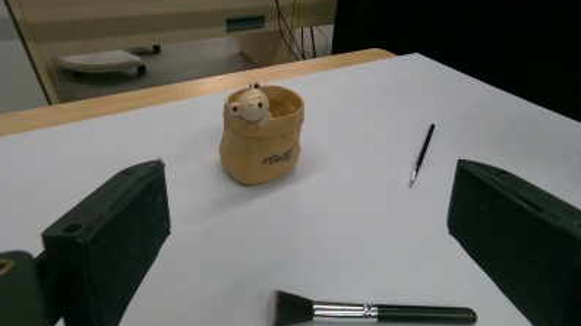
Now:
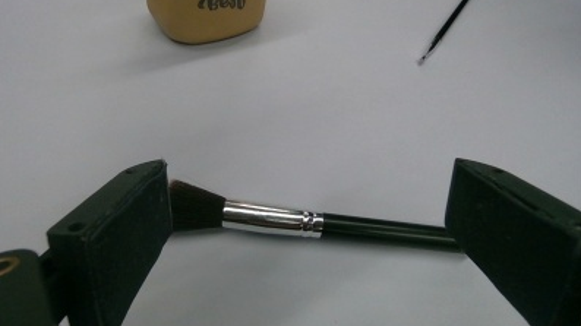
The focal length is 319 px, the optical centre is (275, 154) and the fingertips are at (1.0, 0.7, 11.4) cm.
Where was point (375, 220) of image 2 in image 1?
[414, 306]
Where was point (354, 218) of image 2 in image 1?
[400, 306]
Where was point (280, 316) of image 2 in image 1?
out of view
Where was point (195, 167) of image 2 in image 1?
[270, 271]
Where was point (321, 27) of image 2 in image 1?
[337, 163]
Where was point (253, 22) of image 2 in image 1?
[293, 166]
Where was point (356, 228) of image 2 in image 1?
[402, 314]
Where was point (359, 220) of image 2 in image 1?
[403, 307]
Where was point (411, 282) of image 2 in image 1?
out of view
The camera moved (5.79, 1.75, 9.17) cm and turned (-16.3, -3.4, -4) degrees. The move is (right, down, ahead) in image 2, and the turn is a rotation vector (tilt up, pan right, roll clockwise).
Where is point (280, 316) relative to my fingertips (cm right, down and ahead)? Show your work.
In image 1: out of view, so can't triangulate
Depth by eye ≈ 13.1 cm
Right of the camera = (x - centre x) × depth / focal length = (280 - 275) × 13.1 / 319 = 0.2 cm
Down from the camera = (y - centre y) × depth / focal length = (316 - 154) × 13.1 / 319 = 6.7 cm
From the fingertips = (right, down, depth) - fingertips = (0.2, 6.7, 13.1) - (1.0, 0.7, 11.4) = (-0.8, 6.0, 1.7) cm
Between the fingers? no
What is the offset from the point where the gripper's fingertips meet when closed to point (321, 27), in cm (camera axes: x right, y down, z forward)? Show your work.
In image 1: (337, 163)
Lens distortion: small
Corrected for the turn = (337, 163) rotated by (16.3, 3.4, 4) degrees = (362, 75)
Parallax in y = 75 - 27 = 48 px
Pixels from centre = 75 - 154 = -79 px
Depth = (focal length × move down - pixels from centre × move ahead) / parallax = (319 × 1.75 - (-79) × 9.17) / 48 = (558.25 - (-724.43)) / 48 = 1282.68 / 48 = 26.7 cm
Right of the camera ≈ 3.8 cm
Down from the camera ≈ -10.8 cm
From the fingertips = (right, down, depth) - fingertips = (3.8, -10.8, 26.7) - (1.0, 0.7, 11.4) = (2.8, -11.5, 15.3) cm
Between the fingers? no
